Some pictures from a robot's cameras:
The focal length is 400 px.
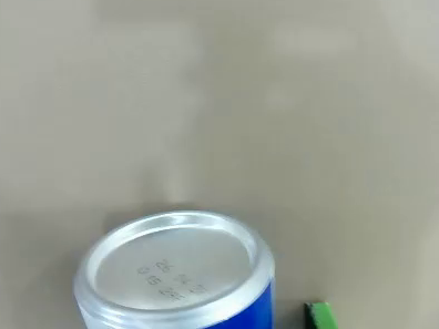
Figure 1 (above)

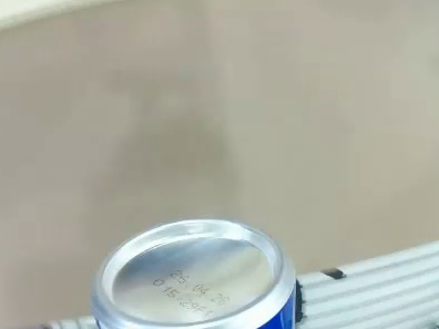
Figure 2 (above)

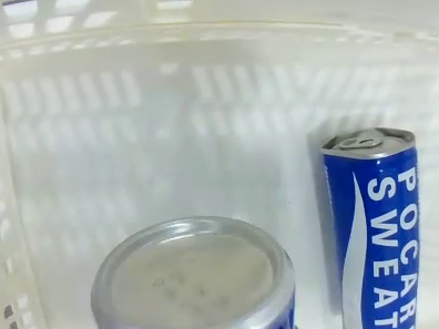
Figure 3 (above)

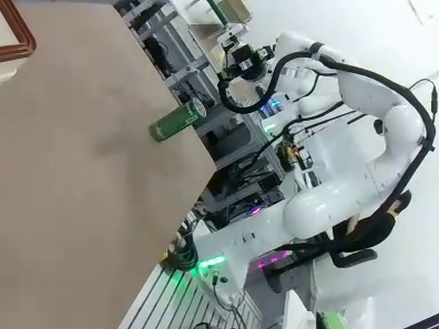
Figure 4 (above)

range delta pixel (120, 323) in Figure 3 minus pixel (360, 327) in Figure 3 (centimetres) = -15.4
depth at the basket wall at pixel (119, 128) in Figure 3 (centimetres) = 22.0
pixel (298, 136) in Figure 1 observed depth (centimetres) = 12.3
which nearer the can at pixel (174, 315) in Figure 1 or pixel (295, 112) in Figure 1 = can at pixel (174, 315) in Figure 1
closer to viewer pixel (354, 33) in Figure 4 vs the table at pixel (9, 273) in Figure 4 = table at pixel (9, 273) in Figure 4
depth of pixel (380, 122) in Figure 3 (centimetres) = 24.9
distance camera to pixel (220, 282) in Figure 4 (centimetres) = 120.7
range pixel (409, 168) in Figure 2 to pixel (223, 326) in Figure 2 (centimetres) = 48.6
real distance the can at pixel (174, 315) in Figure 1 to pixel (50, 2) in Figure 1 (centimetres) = 8.9
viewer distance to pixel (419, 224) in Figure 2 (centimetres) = 51.9
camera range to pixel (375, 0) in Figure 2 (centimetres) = 45.8
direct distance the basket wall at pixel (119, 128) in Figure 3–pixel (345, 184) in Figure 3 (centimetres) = 13.2
